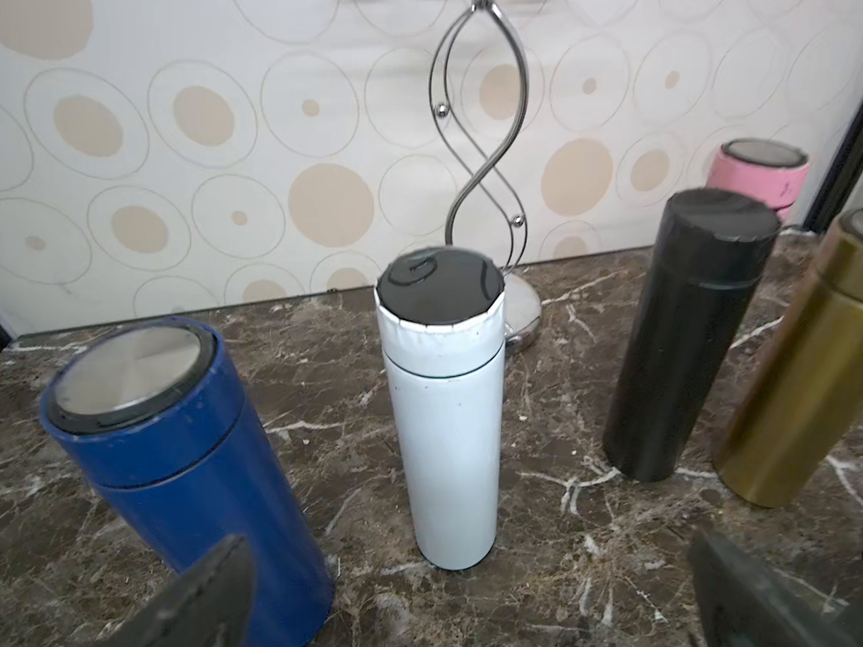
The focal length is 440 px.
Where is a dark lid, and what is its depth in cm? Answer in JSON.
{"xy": [439, 285], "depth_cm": 20.5}
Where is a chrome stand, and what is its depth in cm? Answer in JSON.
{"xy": [521, 301], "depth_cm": 53.0}
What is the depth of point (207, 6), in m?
0.418
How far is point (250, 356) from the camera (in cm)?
49.4
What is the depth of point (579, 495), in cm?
36.5
